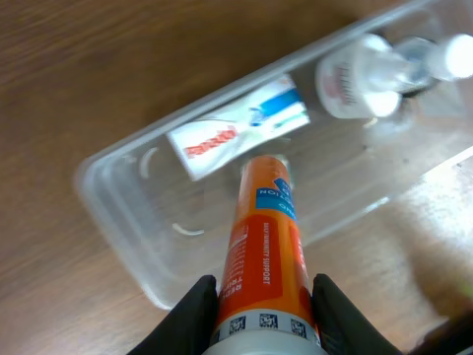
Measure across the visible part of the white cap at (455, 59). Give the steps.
Real size ≈ 3.1 cm
Edge pixels: (448, 37), (462, 78)
Apparent size = √((462 - 448)² + (78 - 37)²) = 43 px
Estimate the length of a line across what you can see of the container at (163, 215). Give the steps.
Real size ≈ 19.5 cm
Edge pixels: (262, 68), (341, 226)
Apparent size = √((341 - 262)² + (226 - 68)²) = 177 px
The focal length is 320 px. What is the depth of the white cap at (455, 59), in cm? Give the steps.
Depth = focal length × real size / apparent size = 320 × 3.1 / 43 = 23.1 cm
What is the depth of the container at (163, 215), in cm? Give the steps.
Depth = focal length × real size / apparent size = 320 × 19.5 / 177 = 35.3 cm
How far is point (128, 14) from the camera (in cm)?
28.8
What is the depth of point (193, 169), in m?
0.29
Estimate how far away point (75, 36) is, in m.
0.28
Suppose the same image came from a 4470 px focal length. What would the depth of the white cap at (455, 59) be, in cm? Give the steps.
Depth = focal length × real size / apparent size = 4470 × 3.1 / 43 = 322.3 cm
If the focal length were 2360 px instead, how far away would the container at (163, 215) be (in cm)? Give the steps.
Depth = focal length × real size / apparent size = 2360 × 19.5 / 177 = 260.0 cm
